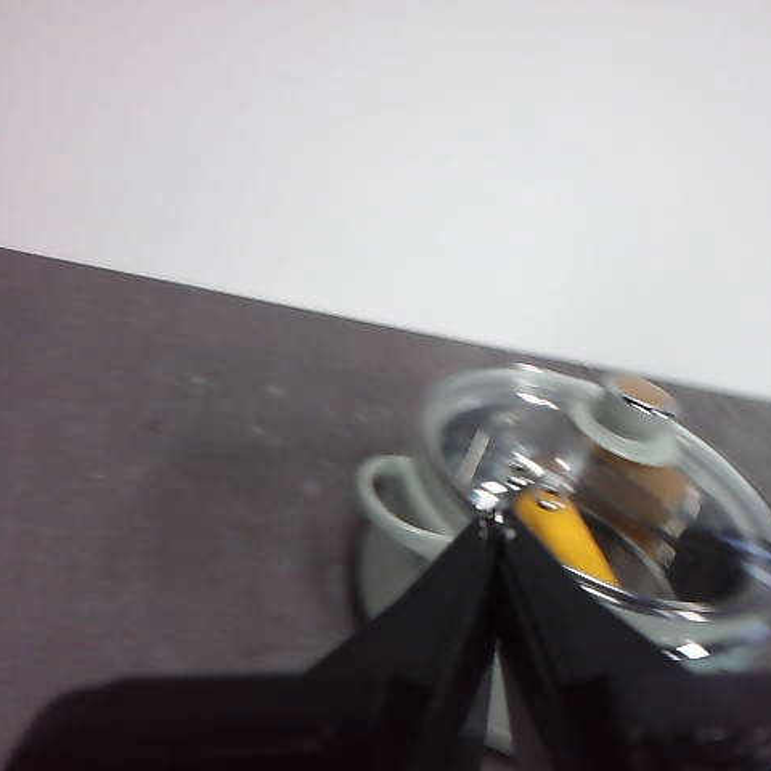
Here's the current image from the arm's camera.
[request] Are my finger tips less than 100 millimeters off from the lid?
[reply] no
